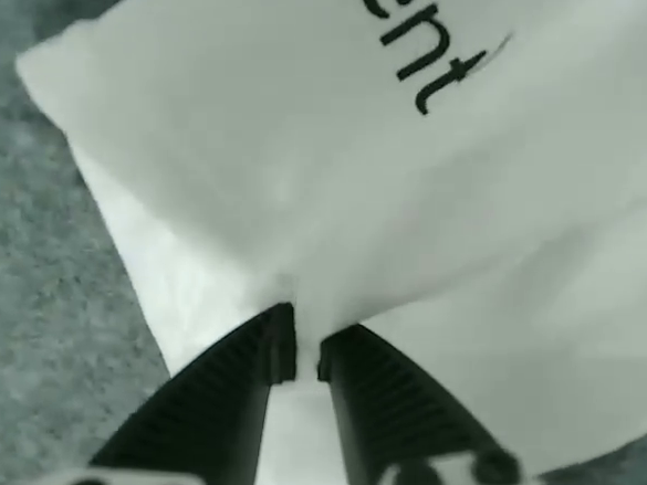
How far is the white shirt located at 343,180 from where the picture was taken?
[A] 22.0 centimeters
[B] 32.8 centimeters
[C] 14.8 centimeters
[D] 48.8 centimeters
C
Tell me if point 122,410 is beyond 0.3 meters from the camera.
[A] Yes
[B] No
B
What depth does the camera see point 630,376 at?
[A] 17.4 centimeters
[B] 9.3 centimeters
A
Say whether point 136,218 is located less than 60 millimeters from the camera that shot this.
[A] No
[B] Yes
A
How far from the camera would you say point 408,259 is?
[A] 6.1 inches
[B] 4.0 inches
A
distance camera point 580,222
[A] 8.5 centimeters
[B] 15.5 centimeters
B
